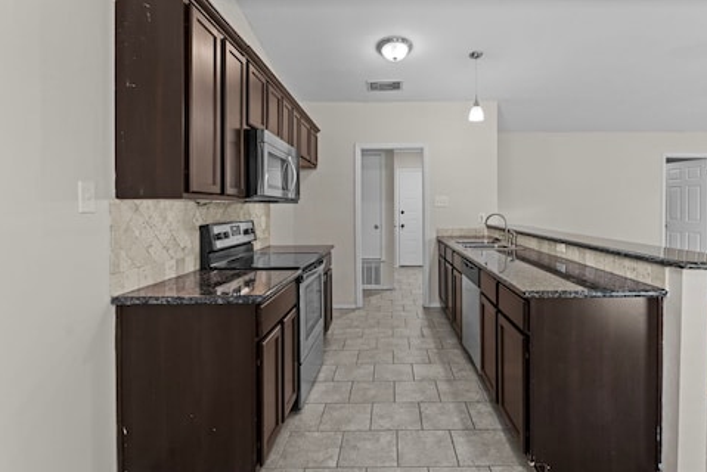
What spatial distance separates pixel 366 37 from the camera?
3900mm

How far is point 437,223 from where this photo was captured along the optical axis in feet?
17.7

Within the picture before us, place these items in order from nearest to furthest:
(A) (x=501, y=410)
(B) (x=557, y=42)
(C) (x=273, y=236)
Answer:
(A) (x=501, y=410)
(B) (x=557, y=42)
(C) (x=273, y=236)

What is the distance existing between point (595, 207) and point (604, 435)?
208 inches

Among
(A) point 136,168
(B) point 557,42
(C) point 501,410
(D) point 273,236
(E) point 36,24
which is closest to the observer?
(E) point 36,24

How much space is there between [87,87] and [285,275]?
1.26 m

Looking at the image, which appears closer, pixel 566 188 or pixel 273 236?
pixel 273 236

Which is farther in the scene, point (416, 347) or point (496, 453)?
point (416, 347)

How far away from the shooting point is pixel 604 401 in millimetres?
1951

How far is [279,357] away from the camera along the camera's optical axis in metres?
2.35

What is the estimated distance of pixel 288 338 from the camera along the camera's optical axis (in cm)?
250

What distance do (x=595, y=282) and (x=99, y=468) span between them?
2327mm

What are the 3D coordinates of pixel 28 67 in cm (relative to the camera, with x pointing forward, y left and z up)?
(155, 106, 56)

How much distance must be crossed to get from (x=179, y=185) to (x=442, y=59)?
317 centimetres

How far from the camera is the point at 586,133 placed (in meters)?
6.33

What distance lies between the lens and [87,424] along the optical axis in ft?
6.19

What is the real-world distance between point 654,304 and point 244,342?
1801 mm

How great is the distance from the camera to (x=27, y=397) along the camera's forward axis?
161cm

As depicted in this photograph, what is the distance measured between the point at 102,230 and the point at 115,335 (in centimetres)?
45

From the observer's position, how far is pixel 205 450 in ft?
6.72

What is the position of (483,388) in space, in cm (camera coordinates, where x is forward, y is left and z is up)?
(302, -88, -102)

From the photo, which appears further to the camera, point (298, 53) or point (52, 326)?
point (298, 53)

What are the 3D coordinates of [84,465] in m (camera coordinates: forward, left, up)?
(1.89, 1.02, -0.88)
